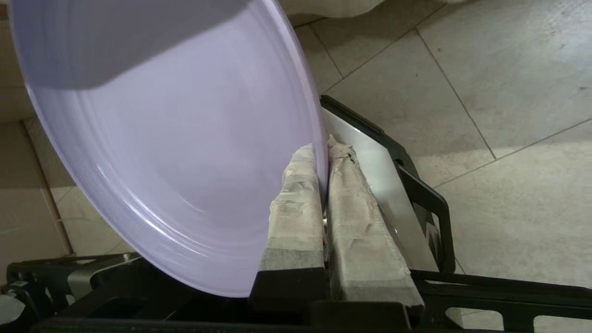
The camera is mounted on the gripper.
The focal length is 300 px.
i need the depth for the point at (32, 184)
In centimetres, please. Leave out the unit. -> 131.8
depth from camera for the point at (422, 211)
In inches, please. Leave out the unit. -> 20.9
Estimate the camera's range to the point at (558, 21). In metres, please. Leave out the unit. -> 0.528
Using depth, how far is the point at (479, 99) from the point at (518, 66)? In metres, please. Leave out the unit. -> 0.086
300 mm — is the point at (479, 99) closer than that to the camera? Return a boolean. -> false
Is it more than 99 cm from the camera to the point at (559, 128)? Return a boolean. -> false
